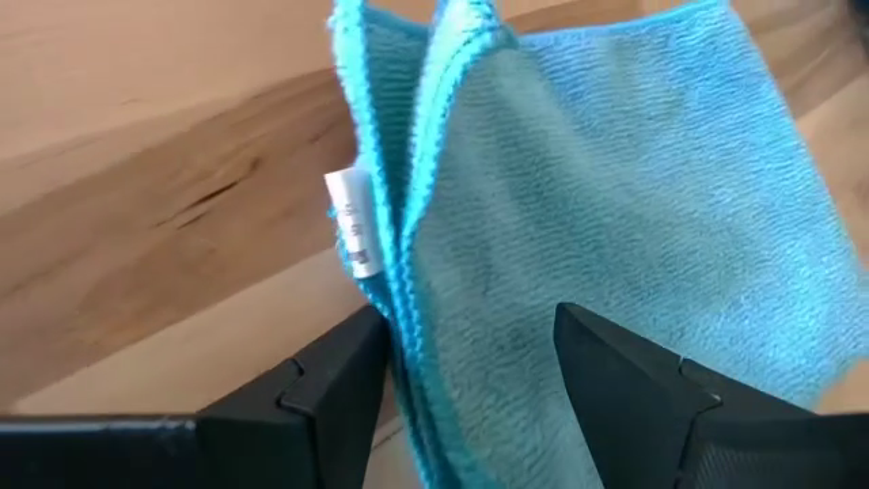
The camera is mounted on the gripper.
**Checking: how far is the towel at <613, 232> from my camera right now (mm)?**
135 mm

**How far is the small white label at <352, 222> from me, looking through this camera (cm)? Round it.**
9 cm

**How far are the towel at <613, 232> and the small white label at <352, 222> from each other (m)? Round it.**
0.08 m

